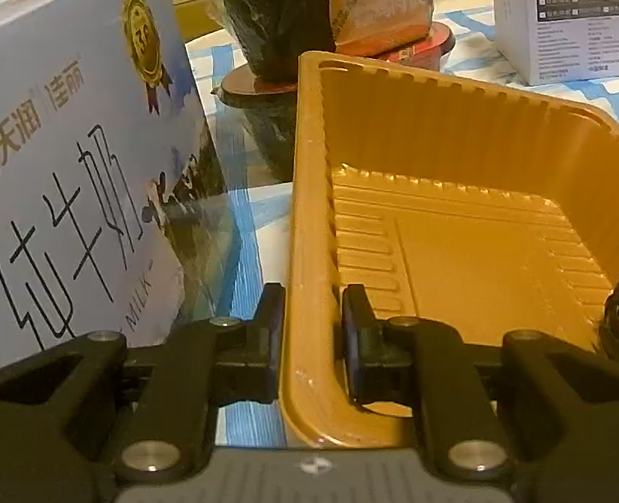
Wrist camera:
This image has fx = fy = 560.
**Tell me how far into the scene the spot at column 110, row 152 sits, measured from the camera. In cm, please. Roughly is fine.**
20 centimeters

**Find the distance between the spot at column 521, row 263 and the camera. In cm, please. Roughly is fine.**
29 centimeters

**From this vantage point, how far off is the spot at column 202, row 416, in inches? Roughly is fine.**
3 inches

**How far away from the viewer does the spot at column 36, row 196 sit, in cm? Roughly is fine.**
15 centimeters

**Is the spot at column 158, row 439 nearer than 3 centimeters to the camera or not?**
Nope

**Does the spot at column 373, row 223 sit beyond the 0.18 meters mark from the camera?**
Yep

